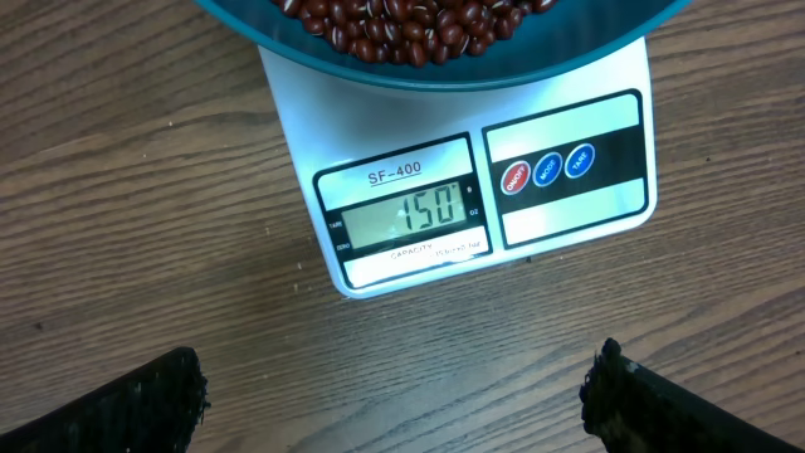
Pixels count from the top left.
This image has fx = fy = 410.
(1) Which is further into the scene, the red-brown beans at [403, 19] or the white scale at [566, 219]?
Solution: white scale
(2) The length of the display at [403, 218] is what (centimeters)? Roughly is fine.
Solution: 5
(3) Is the width of the display at [403, 218] above 4 cm? Answer yes or no.
Solution: no
(4) What's the distance between the red-brown beans at [403, 19] and the white scale at [566, 219] (centimeters)? Roughly is fine.
Solution: 11
